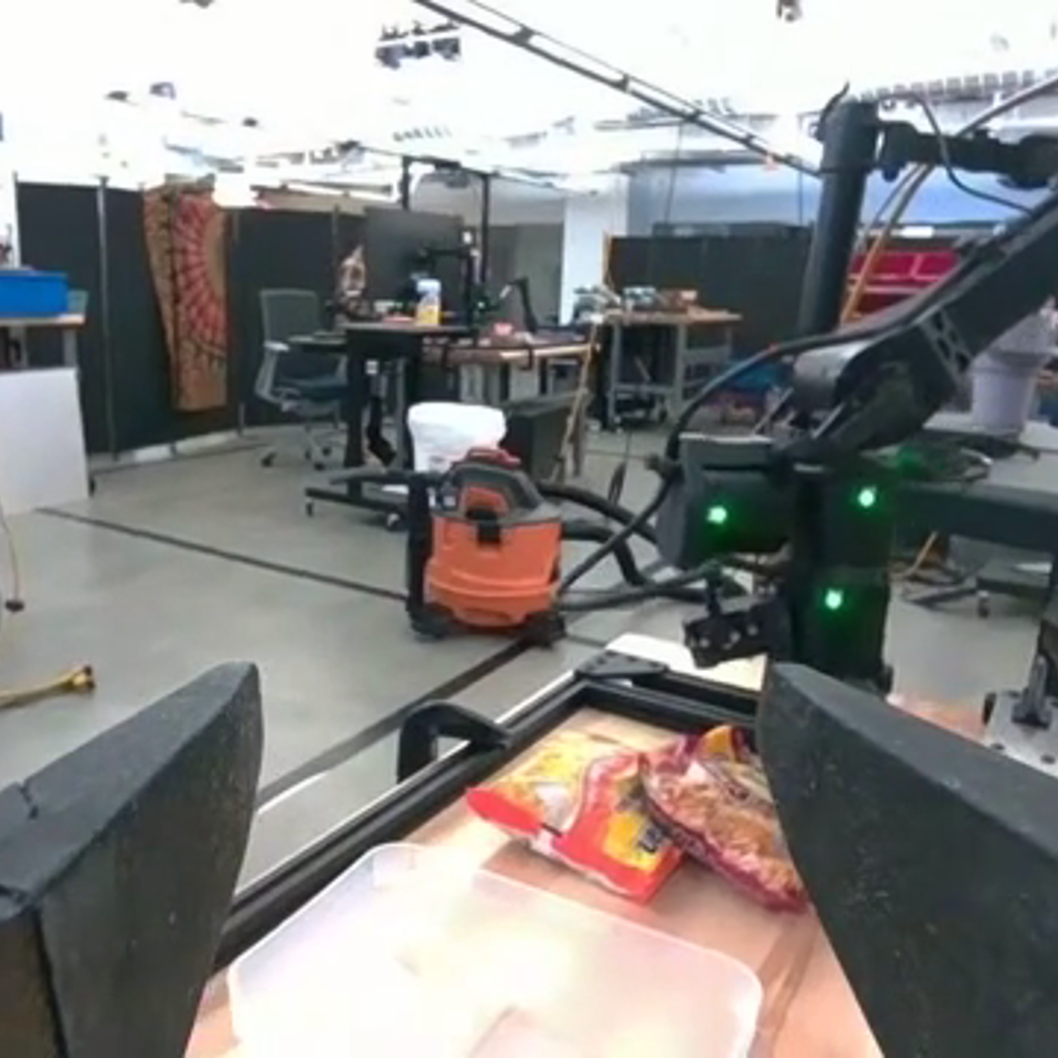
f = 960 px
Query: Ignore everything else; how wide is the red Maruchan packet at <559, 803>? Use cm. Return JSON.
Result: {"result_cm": 10.5}
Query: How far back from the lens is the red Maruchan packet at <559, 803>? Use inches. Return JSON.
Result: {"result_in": 22.1}
